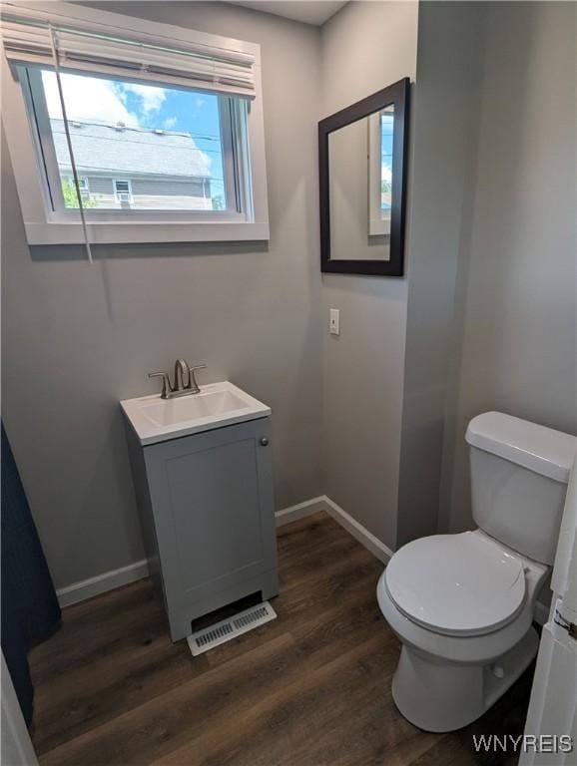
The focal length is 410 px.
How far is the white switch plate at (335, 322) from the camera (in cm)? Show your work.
Edges: (334, 308), (334, 335)
Real size ≈ 13.5 cm
Size in the image = 335 − 308 = 27 px
Depth = focal length × real size / size in the image = 410 × 13.5 / 27 = 205.0 cm
